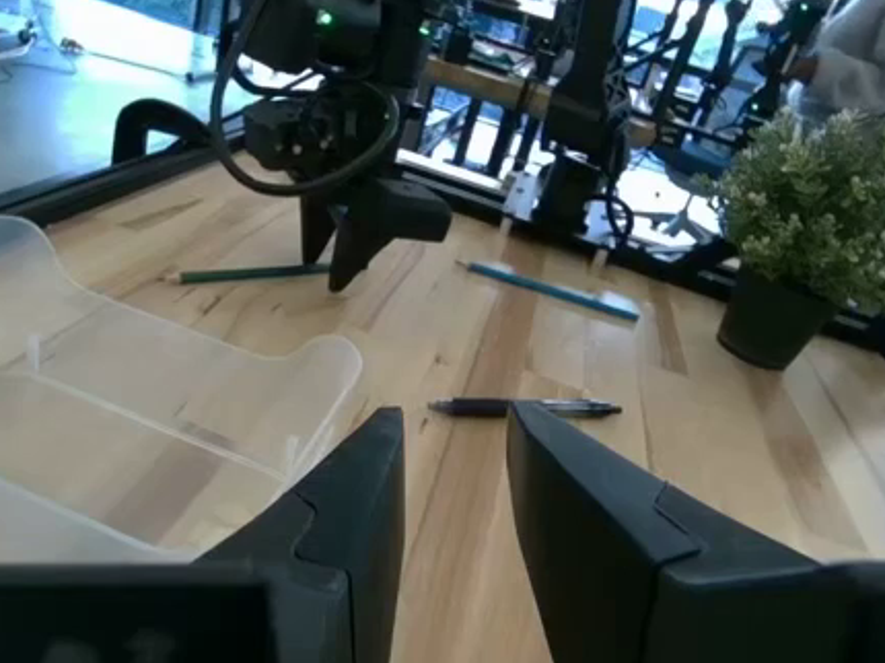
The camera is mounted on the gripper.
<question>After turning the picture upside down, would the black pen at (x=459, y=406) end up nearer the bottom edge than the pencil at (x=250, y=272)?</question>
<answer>no</answer>
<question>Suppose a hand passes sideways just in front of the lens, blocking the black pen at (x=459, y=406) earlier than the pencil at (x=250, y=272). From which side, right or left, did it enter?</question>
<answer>right</answer>
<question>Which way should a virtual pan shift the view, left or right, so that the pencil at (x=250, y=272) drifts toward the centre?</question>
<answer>left</answer>
